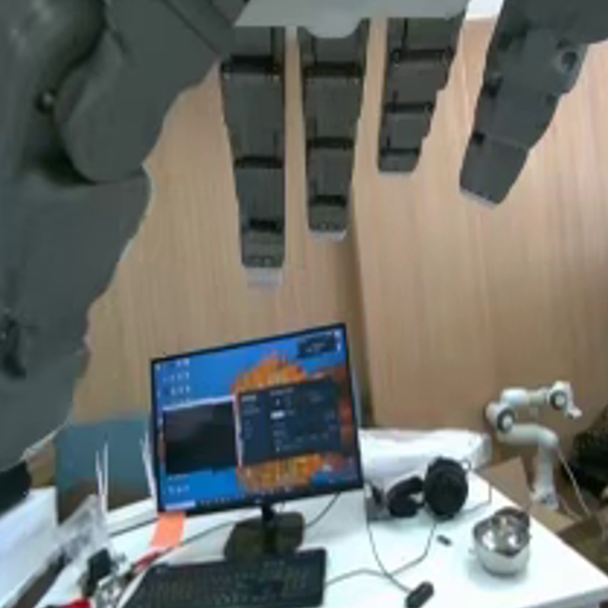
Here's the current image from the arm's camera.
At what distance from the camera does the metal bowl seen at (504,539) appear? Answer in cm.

78 cm

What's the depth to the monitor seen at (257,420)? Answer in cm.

105 cm

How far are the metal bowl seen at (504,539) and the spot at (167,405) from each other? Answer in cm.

84 cm

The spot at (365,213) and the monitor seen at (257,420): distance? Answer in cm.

176 cm

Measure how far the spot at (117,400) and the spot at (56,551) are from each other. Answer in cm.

153 cm

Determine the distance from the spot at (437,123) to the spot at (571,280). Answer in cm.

126 cm

